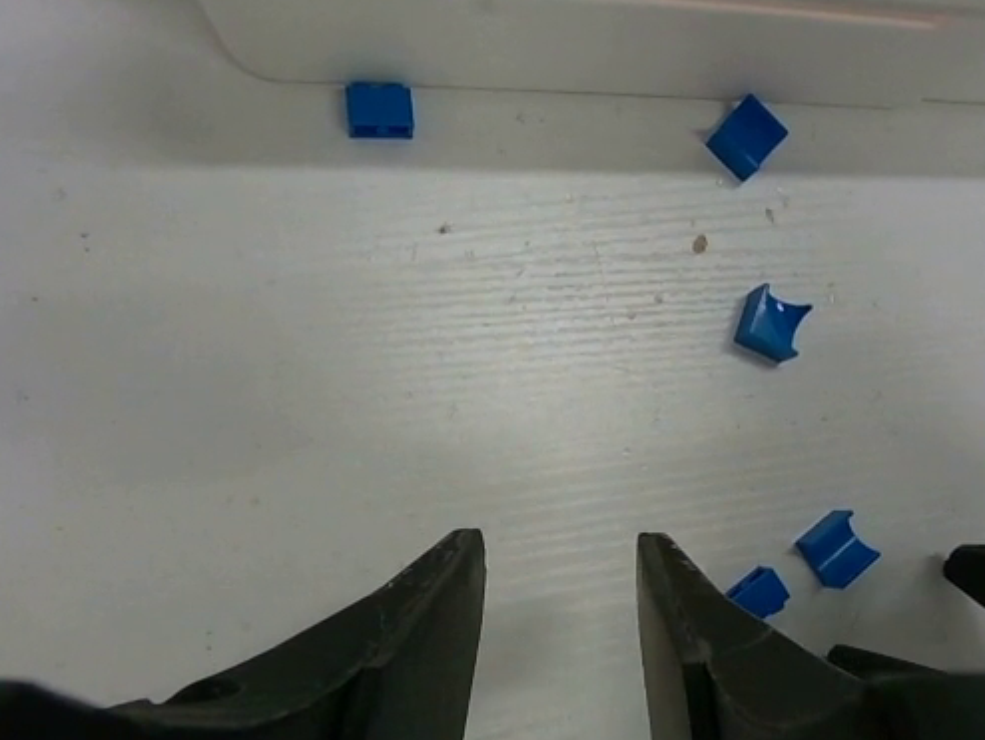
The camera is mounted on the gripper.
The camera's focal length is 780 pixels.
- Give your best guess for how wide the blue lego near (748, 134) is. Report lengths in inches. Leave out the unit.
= 0.7
